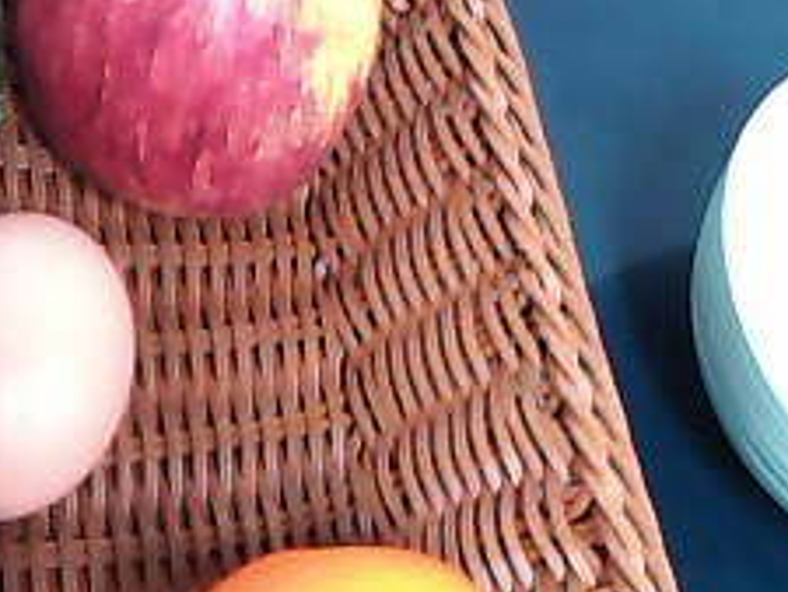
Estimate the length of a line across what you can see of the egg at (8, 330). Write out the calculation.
Actual span ~ 5.6 cm
Opposite edges: (8, 215), (8, 516)
Span in pixels = 516 - 215 = 301 px
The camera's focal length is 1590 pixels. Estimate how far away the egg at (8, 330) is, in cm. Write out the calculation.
Depth = focal length * actual span / span in pixels = 1590 * 5.6 / 301 = 29.6 cm
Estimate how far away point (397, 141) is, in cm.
35.4
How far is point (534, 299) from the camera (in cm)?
32.2
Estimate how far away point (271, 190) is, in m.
0.330
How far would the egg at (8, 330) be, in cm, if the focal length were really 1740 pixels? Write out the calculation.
Depth = focal length * actual span / span in pixels = 1740 * 5.6 / 301 = 32.4 cm
